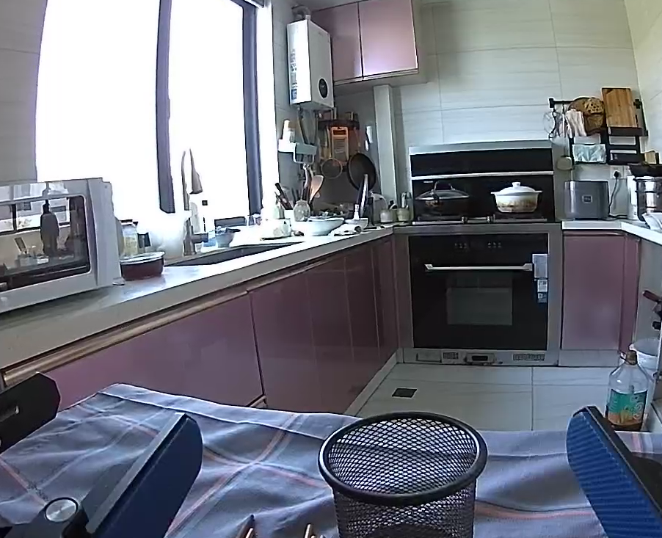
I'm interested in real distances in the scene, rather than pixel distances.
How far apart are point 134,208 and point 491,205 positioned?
192.3 centimetres

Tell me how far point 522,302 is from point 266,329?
1.516 m

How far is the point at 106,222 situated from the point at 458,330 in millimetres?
1947

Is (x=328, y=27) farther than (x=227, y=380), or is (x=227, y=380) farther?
(x=328, y=27)

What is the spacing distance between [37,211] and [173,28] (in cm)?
144.4

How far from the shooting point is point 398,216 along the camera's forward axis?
9.033 feet

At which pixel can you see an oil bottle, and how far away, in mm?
(626, 393), 1390 mm

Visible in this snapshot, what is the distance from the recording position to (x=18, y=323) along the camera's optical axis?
67.5 cm

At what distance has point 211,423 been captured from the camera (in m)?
0.447

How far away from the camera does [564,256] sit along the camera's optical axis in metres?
2.073

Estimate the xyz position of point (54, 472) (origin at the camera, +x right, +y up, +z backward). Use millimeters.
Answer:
(-279, -192, -350)

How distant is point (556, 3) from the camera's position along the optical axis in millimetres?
2286

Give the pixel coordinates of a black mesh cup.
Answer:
(406, 511)

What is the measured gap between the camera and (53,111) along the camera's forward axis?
1.252 meters

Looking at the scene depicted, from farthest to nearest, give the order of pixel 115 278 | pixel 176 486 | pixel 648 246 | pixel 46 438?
pixel 648 246
pixel 115 278
pixel 46 438
pixel 176 486

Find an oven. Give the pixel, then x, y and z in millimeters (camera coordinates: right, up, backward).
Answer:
[479,291], at (788, -115, -2306)

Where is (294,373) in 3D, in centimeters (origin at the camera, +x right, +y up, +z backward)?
(-12.1, -33.7, -142.7)

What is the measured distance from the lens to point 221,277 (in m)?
1.083

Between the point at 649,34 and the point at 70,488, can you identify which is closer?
the point at 70,488

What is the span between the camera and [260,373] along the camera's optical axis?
123.6 centimetres
